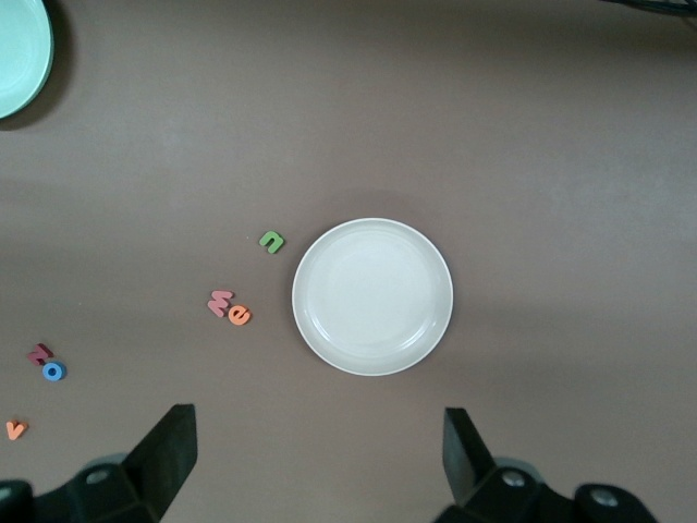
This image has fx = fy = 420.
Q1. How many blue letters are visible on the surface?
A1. One blue letter.

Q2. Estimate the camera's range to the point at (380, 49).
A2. about 50.7 cm

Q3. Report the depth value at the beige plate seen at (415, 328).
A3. about 54.2 cm

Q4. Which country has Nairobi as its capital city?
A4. Nairobi is the capital city of Kenya.

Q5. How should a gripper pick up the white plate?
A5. It should grasp the plate gently by its rim and keep it level while lifting.

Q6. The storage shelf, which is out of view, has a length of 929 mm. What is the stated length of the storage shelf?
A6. 929 mm.

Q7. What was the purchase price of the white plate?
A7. The purchase price cannot be determined from the photo.

